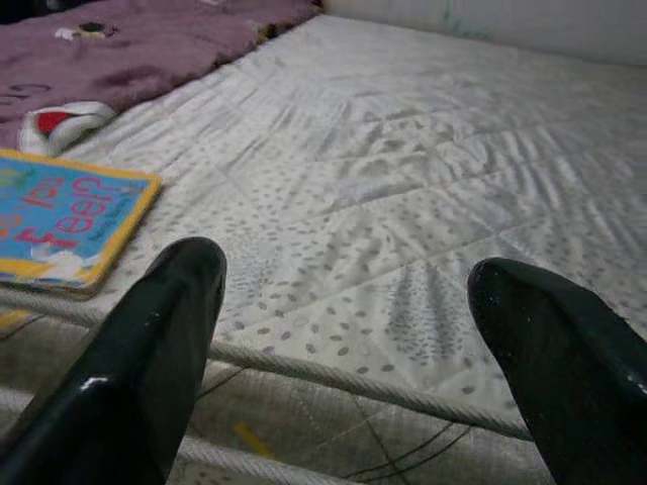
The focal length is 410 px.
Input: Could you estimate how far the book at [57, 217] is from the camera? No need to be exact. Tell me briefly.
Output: I'd estimate 14 inches.
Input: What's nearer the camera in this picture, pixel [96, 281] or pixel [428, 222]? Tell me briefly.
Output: That's pixel [96, 281].
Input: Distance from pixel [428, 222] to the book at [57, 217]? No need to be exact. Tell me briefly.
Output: Looks like 13 inches.
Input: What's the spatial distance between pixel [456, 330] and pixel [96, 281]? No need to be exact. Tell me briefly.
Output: My estimate is 11 inches.
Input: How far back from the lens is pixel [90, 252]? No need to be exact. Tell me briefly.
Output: It's roughly 13 inches from the lens.
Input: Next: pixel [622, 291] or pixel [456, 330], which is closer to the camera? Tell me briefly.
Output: I'd say pixel [456, 330].
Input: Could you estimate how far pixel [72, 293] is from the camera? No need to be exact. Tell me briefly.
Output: Roughly 11 inches.
